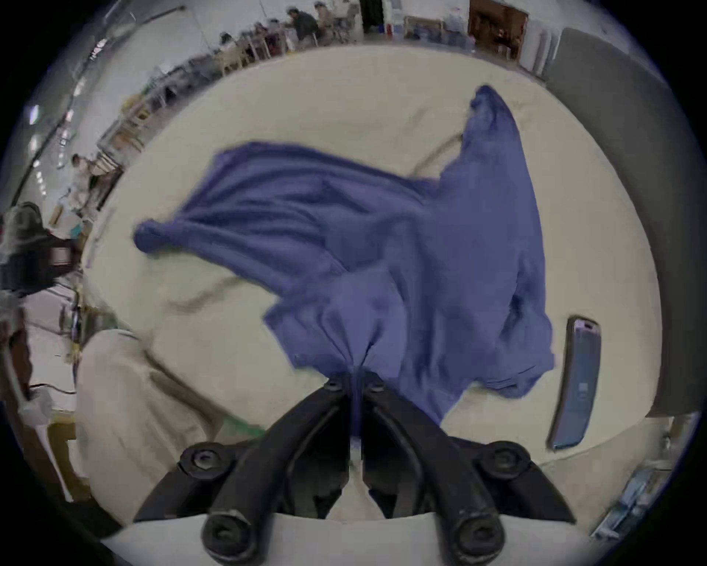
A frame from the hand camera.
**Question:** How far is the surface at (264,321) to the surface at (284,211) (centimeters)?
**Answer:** approx. 12 centimeters

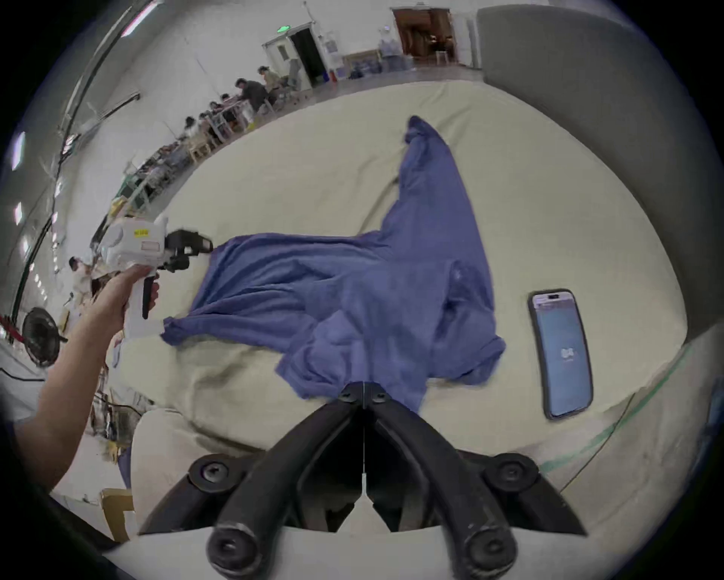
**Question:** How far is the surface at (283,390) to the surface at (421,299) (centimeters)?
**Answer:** approx. 20 centimeters

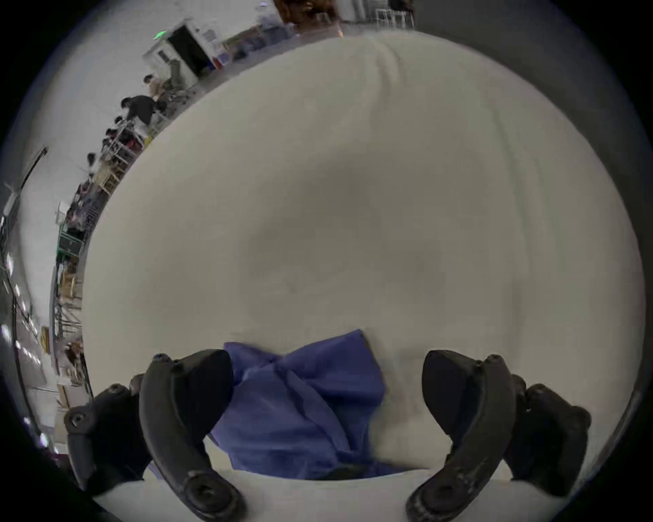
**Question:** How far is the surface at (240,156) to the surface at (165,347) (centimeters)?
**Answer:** approx. 29 centimeters

